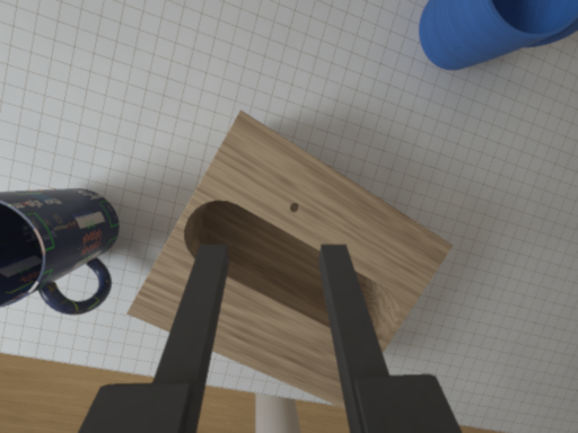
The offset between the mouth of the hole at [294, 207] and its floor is 0.5 cm.
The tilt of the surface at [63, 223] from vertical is 1°.
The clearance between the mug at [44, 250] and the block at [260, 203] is 2.9 cm.
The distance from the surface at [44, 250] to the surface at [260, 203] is 13.6 cm.
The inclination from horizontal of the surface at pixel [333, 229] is 0°.
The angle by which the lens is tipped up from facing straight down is 11°.
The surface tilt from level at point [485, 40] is 87°.
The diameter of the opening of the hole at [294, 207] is 0.7 cm.
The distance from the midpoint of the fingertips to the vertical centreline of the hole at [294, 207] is 2.3 cm.
